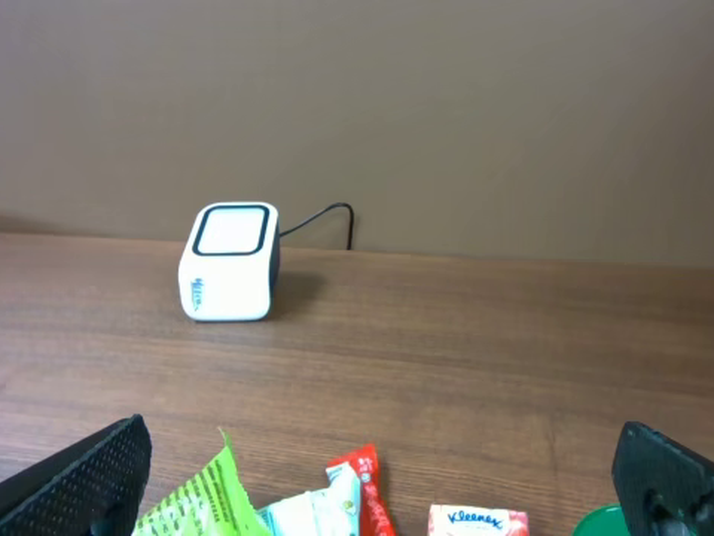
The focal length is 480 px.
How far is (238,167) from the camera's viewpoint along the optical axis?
2.070 feet

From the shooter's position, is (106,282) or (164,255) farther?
(164,255)

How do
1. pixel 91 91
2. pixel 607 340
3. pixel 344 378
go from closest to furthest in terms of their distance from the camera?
pixel 344 378 < pixel 607 340 < pixel 91 91

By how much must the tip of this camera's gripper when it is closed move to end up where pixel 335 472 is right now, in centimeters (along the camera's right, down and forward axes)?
(-1.8, 9.3, 20.8)

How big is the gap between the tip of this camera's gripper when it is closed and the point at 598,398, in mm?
341

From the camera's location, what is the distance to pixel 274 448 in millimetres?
341

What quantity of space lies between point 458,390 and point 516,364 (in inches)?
2.57

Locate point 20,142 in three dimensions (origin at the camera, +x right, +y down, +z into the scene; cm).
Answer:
(-45.7, -17.1, 67.5)

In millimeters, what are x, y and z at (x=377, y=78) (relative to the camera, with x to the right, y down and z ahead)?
(24, -216, 548)

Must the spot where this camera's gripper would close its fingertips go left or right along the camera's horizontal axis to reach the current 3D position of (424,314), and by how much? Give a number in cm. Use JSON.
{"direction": "right", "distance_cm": 6.5}

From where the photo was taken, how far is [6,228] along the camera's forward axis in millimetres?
748

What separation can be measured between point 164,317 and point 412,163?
0.33 m

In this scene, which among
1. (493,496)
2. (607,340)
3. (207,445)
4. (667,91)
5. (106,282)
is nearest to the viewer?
(493,496)

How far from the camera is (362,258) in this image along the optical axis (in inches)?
24.36

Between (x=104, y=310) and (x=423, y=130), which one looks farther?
(x=423, y=130)

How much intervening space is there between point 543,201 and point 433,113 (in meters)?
0.17

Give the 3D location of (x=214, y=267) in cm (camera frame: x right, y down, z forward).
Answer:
(-13.6, -0.1, 47.3)

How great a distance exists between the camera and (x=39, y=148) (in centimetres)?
67.3

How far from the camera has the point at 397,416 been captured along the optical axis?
0.36 m

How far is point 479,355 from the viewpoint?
0.43m

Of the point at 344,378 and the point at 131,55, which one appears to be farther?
the point at 131,55

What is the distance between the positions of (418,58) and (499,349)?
1.071 ft

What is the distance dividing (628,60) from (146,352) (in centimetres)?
56.5

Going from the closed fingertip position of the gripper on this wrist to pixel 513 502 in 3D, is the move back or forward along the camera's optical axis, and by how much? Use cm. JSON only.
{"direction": "forward", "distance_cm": 19.7}

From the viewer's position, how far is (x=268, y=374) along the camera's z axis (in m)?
0.41

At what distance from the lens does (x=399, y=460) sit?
0.33m

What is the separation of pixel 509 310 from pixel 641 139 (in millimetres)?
251
